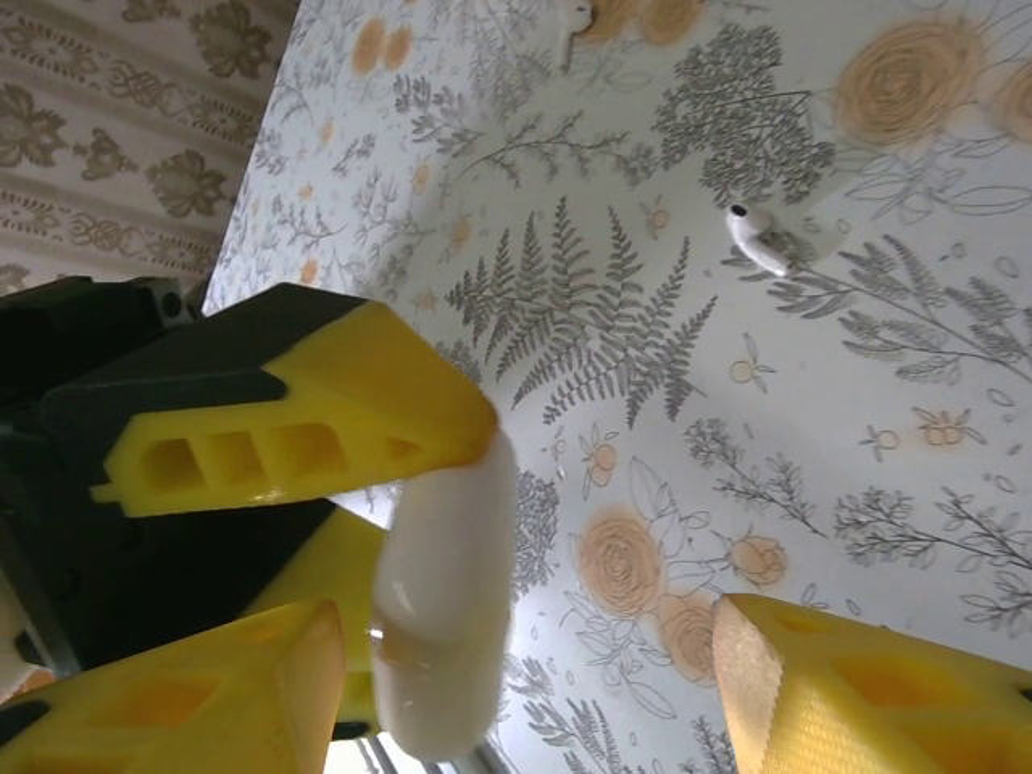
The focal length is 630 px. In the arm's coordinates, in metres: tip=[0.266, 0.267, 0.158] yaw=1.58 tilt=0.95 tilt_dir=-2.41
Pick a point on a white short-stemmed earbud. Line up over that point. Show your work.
White short-stemmed earbud: pixel (750, 221)
Where the gripper would land: (839, 567)
Offset right in the picture ≈ -0.010 m
Offset up in the picture ≈ 0.115 m
Picture right, in the arm's axes = (cos(yaw), sin(yaw)) = (cos(1.58), sin(1.58)) = (-0.009, 1.000)
Picture up, in the arm's axes = (-sin(yaw), cos(yaw)) = (-1.000, -0.009)
Move = offset right × picture right + offset up × picture up = -0.010 × (-0.009, 1.000) + 0.115 × (-1.000, -0.009) = (-0.115, -0.011) m
Goal = tip + move = (0.266, 0.267) + (-0.115, -0.011) = (0.151, 0.256) m
Length of the move = √((-0.115)² + (-0.011)²) = 0.116 m
Lined up already (within 0.02 m)? 0.116 ≥ 0.02, so no
